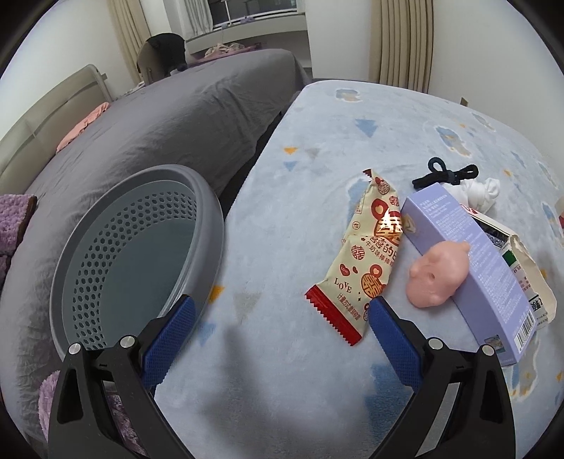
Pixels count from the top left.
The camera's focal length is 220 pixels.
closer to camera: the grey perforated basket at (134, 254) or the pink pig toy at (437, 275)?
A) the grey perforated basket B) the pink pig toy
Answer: B
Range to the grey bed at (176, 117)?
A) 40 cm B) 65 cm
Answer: A
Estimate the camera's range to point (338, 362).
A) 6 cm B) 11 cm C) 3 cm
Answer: B
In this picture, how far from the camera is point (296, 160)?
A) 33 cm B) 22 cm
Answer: B
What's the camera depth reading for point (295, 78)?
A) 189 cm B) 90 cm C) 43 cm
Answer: B
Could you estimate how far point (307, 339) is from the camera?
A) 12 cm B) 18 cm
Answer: A
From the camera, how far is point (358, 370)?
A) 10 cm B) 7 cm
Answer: A
